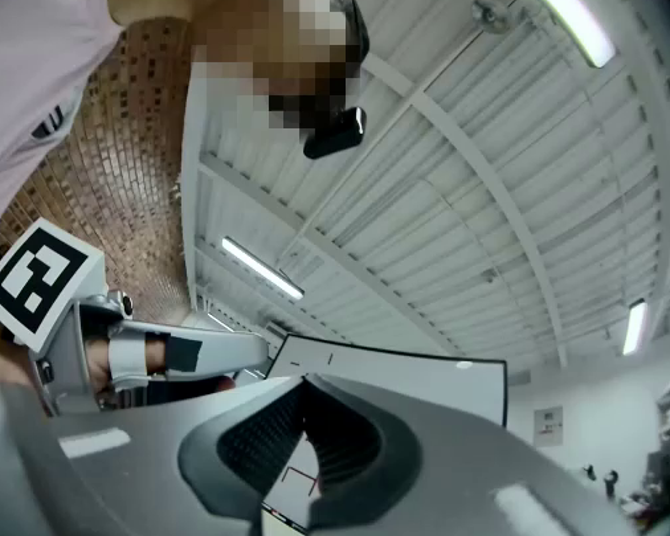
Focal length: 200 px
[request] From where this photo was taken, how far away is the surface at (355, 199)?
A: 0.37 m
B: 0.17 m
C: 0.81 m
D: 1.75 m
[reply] D
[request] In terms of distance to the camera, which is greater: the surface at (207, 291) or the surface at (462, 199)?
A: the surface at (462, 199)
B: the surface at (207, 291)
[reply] B
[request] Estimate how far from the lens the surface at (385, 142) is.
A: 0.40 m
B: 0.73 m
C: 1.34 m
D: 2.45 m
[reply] C
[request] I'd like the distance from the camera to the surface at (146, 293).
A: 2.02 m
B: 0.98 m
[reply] A
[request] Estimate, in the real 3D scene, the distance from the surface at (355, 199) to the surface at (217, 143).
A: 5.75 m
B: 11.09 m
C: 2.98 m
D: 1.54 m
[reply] D
